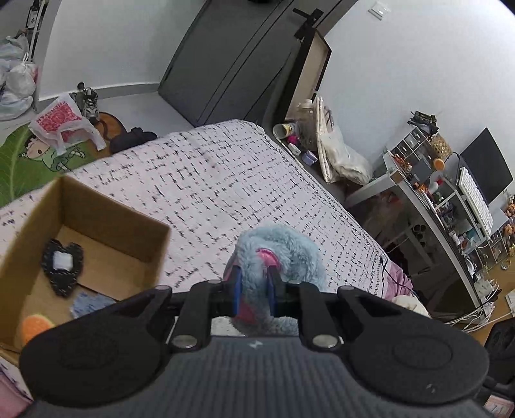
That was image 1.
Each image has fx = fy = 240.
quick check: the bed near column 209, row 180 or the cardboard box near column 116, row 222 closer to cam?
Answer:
the cardboard box
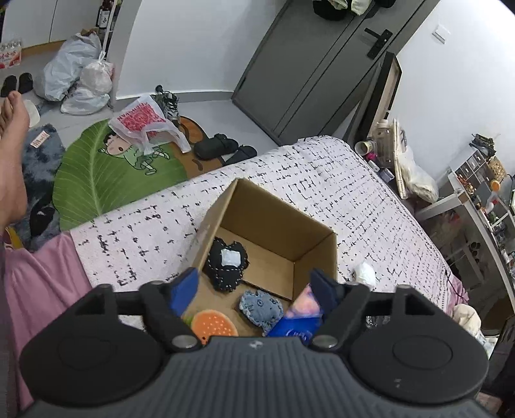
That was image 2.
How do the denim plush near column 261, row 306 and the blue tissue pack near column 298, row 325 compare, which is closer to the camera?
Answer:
the blue tissue pack
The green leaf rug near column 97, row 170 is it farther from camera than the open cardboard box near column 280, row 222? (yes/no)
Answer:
yes
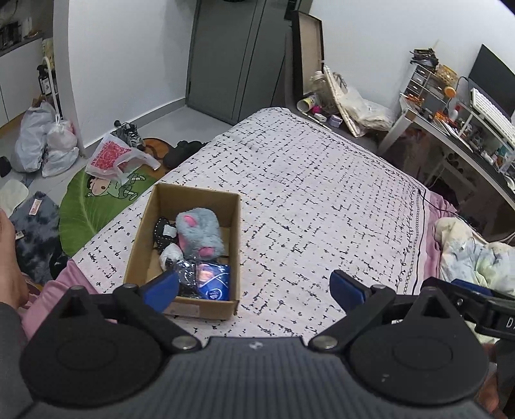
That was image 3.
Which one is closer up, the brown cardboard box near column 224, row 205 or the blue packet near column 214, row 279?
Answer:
the blue packet
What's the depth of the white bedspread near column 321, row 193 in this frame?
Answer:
58.3 cm
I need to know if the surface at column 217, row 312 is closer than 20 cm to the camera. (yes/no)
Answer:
no
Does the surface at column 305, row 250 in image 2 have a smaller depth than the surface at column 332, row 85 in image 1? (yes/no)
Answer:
yes
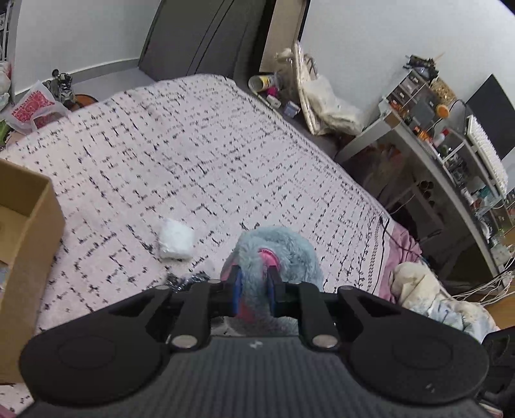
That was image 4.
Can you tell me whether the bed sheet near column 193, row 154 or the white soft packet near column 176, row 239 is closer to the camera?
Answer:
the white soft packet
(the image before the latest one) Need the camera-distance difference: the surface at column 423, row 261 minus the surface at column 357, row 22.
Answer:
-31.7 cm
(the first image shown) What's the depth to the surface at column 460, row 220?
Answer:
86.2 cm
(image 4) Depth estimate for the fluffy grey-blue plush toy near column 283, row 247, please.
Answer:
16.2 cm
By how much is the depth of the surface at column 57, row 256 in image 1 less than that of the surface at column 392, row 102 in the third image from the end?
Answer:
80.5 cm
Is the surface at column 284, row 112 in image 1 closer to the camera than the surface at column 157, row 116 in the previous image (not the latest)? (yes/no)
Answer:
yes
